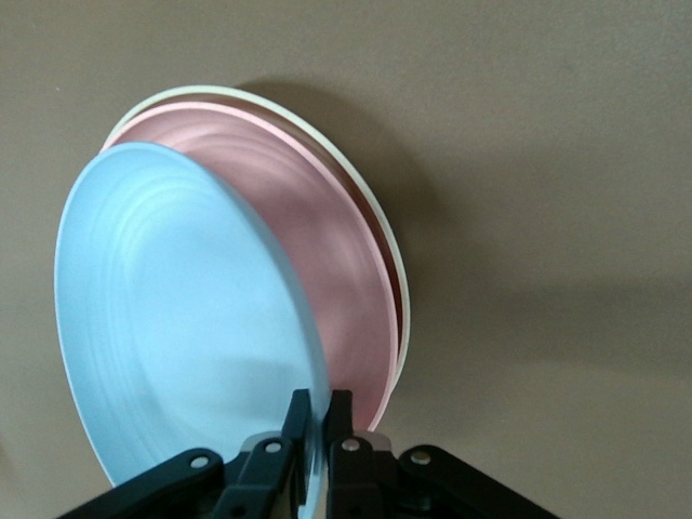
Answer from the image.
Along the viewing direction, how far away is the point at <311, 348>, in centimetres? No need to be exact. Approx. 14 centimetres.
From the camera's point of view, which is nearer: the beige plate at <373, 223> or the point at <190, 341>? The beige plate at <373, 223>.
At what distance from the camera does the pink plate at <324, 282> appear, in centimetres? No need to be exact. Approx. 19 centimetres.
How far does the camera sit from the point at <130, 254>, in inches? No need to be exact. Approx. 8 inches.
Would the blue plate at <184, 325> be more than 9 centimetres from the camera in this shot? Yes.
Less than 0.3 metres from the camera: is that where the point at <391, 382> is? Yes.
